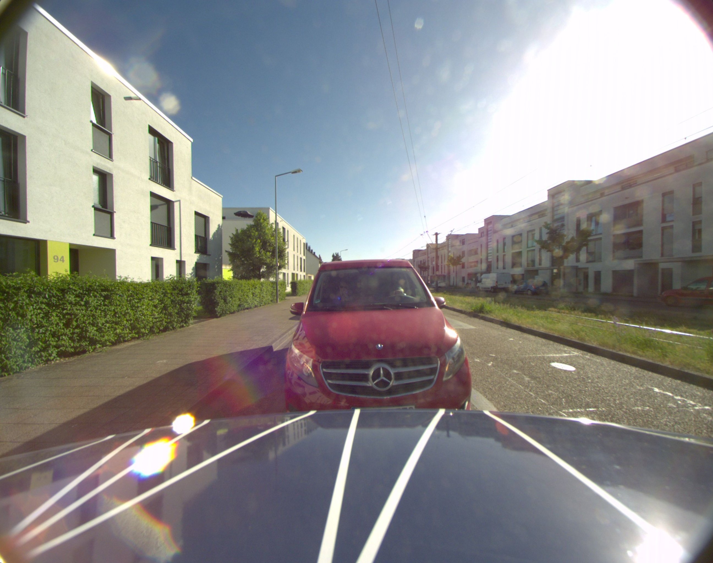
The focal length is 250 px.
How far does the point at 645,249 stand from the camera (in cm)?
2183

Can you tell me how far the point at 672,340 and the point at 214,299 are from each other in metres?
14.1

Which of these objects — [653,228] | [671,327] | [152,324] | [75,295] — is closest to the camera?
[75,295]

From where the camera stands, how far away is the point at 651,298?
19078 mm

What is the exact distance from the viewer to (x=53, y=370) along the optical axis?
176 inches

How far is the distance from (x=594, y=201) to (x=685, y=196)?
24.5ft

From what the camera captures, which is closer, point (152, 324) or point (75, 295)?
point (75, 295)

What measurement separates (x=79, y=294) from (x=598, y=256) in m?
37.4

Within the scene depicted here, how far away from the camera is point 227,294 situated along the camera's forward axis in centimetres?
1019

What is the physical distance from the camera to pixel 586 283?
28.8 metres

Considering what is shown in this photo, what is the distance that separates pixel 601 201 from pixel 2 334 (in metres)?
38.5

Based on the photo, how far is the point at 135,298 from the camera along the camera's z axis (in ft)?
19.1

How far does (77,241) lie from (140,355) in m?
5.87

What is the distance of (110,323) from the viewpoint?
5342 mm

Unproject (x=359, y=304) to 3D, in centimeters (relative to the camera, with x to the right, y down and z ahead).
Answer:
(5, 47, 585)

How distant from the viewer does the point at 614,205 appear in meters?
24.4

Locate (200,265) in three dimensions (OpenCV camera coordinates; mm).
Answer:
(-9188, -1117, 14663)

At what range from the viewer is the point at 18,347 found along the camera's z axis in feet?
12.7

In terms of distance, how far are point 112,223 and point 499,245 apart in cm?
4820

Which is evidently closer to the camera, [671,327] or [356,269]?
[356,269]

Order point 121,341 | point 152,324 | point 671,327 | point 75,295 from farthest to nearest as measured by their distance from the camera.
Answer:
point 671,327 > point 152,324 > point 121,341 > point 75,295

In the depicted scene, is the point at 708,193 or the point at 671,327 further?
the point at 708,193

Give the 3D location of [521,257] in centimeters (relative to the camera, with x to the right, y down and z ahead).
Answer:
(2606, -432, 3984)
